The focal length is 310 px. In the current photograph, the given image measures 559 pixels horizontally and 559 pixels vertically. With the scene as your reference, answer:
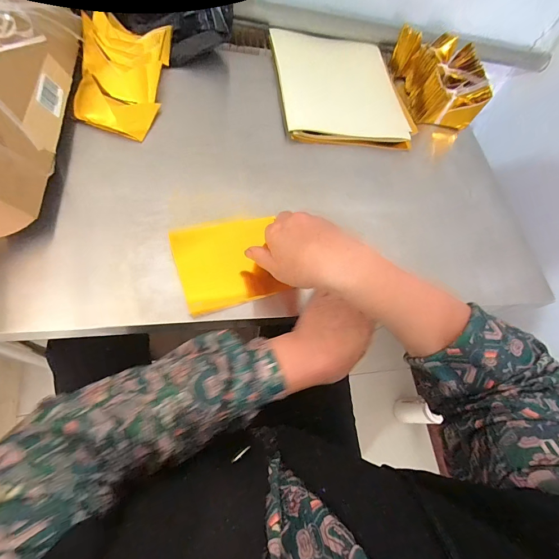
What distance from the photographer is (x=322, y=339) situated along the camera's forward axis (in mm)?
315

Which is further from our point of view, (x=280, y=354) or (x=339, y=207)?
(x=339, y=207)

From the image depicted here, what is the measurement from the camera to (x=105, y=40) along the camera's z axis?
0.45 meters

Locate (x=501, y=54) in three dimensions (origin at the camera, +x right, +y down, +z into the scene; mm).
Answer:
(524, -530, 743)

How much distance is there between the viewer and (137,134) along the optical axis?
43.9cm

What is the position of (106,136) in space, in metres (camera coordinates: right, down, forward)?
(-0.239, -0.198, 0.435)

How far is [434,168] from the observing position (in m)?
0.54

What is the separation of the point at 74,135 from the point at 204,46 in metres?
0.25

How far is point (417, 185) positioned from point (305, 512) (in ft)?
1.57

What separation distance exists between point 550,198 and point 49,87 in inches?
33.40

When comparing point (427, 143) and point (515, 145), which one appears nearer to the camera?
point (427, 143)

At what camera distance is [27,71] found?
0.37m

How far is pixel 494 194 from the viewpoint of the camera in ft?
1.74

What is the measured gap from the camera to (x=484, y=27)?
0.71 metres

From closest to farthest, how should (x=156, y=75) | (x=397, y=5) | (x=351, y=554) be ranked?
(x=351, y=554) < (x=156, y=75) < (x=397, y=5)

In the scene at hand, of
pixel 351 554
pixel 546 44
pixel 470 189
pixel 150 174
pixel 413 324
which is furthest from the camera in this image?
pixel 546 44

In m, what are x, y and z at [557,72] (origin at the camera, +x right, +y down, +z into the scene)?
(0.580, -0.431, 0.656)

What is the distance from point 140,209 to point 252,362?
24.9 cm

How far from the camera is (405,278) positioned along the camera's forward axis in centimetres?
28.5

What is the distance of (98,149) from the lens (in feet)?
1.40

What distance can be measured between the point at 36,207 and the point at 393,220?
0.45 meters

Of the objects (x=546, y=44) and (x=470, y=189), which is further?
(x=546, y=44)

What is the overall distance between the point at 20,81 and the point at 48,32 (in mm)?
90
